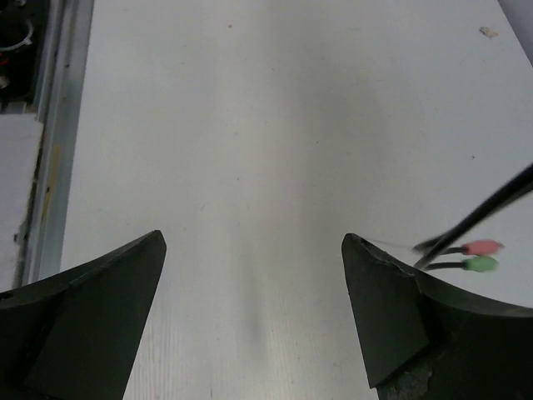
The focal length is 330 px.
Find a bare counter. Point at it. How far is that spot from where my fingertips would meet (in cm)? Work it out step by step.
Where the fingertips would meet: pixel (252, 241), depth ~ 14.9 cm
Bare counter: pixel (251, 126), depth ~ 44.4 cm
Forward = object depth - fingertip depth = 44.4 - 14.9 = 29.5 cm
Right of the fingertips ~ -1.5 cm
Down from the fingertips ~ -12.4 cm
Straight-line distance = sqrt(forward**2 + right**2 + down**2) = sqrt(29.5**2 + (-1.5)**2 + (-12.4)**2) = 32.0 cm
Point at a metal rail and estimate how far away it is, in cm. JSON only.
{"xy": [54, 150], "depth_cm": 40.4}
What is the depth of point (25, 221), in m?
0.365
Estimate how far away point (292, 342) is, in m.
0.344
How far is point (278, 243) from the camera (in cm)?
38.4
